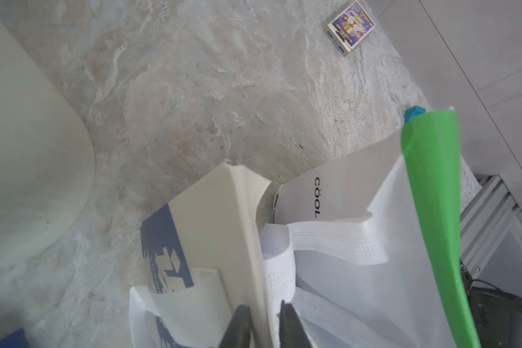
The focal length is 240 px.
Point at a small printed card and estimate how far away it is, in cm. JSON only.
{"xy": [351, 26], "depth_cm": 43.7}
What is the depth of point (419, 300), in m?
0.12
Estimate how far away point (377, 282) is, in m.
0.15
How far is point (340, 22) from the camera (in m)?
0.43
